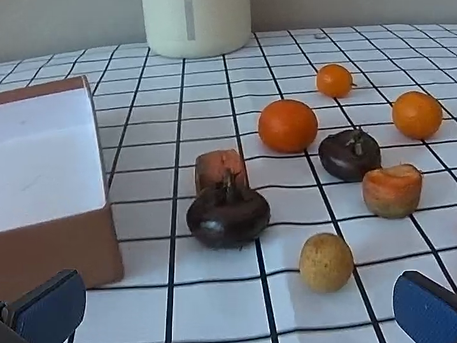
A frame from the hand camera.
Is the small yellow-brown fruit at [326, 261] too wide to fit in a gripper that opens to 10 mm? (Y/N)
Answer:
Y
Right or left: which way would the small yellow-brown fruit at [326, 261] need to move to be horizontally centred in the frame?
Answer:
left
